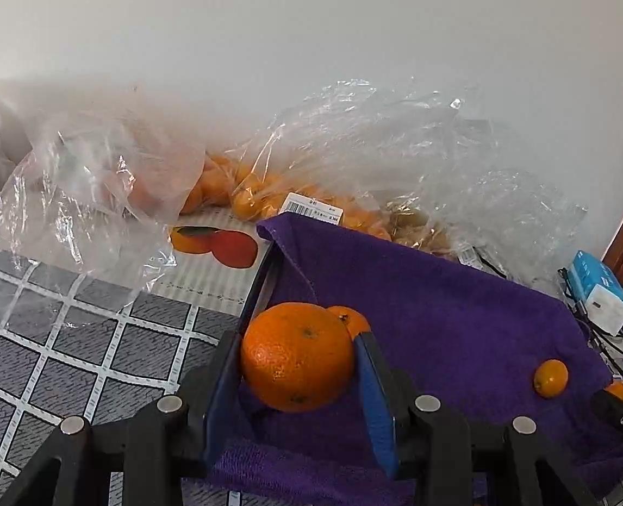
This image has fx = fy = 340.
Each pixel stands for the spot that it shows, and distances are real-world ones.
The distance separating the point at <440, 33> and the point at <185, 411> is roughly 0.43 m.
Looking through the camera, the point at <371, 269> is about 0.28 m away.
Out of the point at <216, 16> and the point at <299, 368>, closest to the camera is the point at <299, 368>.
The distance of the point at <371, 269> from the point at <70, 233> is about 0.24 m.
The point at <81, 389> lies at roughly 0.14 m from the camera.
